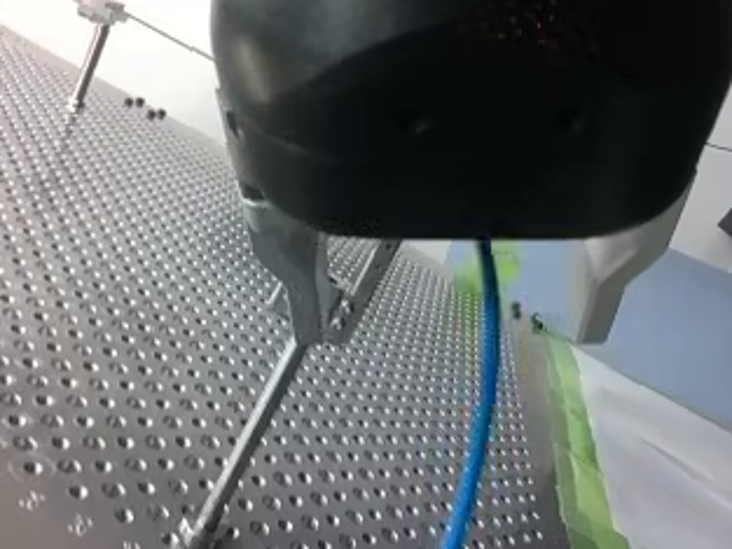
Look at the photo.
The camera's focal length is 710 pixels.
- What distance is there between the surface at 655,290 and the post near 242,449?
A: 0.974 m
B: 1.515 m
C: 0.403 m
D: 0.626 m
- A
- What's the spatial distance between the surface at 199,36 and the surface at 197,452?
A: 2.023 m
B: 1.115 m
C: 0.615 m
- B
- Tell me by how much the surface at 655,290 is farther from the camera than the surface at 284,323.
A: 0.596 m
B: 0.372 m
- A
- Which of these two is further from the camera: the surface at 167,409, the post near 242,449?
A: the post near 242,449
B: the surface at 167,409
- B
- What's the distance to the surface at 197,452 from the camera position?
A: 0.159 m
B: 0.337 m
- B
